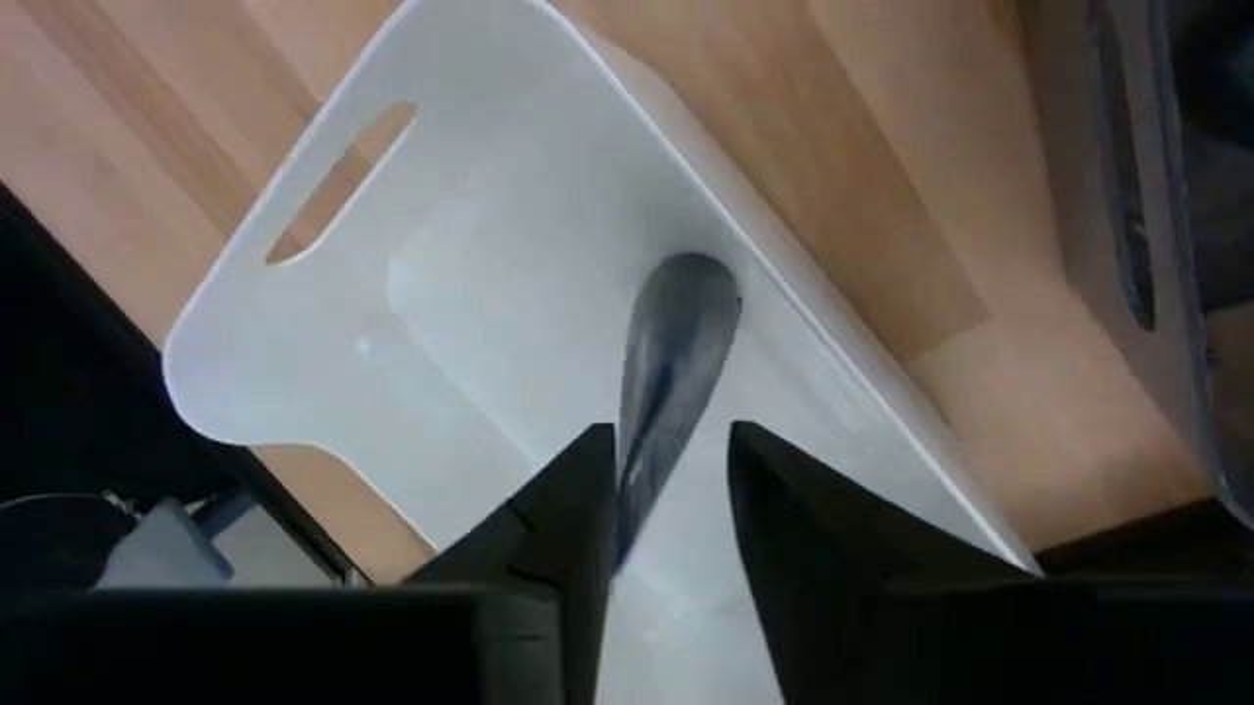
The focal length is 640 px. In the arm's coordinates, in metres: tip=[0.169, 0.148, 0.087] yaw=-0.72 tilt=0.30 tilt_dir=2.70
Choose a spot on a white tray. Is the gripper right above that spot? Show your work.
White tray: at (471, 294)
Where the gripper would land: (747, 286)
Offset right in the picture ≈ -0.093 m
Offset up in the picture ≈ -0.014 m
Picture right, in the arm's axes = (cos(yaw), sin(yaw)) = (cos(-0.72), sin(-0.72)) = (0.752, -0.659)
Picture up, in the arm's axes = (-sin(yaw), cos(yaw)) = (0.659, 0.752)
Move = offset right * picture right + offset up * picture up = -0.093 * (0.752, -0.659) + (-0.014) * (0.659, 0.752) = (-0.079, 0.051) m
Goal = tip + move = (0.169, 0.148) + (-0.079, 0.051) = (0.090, 0.199) m
Distance to move = sqrt((-0.079)^2 + 0.051^2) = 0.094 m
Lined up (within 0.02 m)? 0.094 >= 0.02, so no
